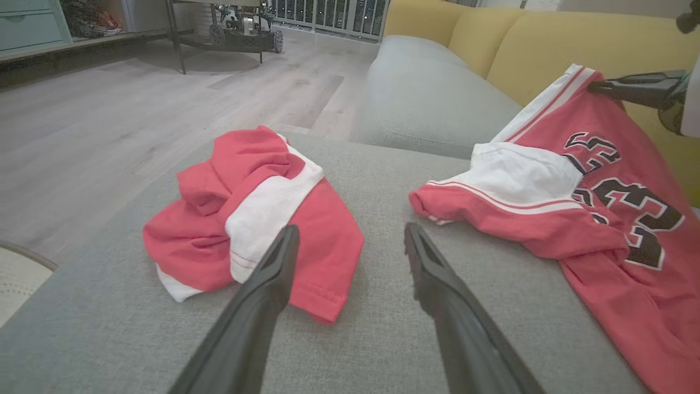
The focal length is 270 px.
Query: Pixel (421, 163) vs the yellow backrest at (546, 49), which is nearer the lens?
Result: Pixel (421, 163)
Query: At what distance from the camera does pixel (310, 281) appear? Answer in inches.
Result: About 7.1 in
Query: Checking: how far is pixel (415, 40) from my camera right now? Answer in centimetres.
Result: About 212.2 cm
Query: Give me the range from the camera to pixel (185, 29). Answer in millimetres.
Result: About 2614 mm
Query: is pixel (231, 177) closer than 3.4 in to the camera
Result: No
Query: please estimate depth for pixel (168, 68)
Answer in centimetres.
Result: About 177.3 cm
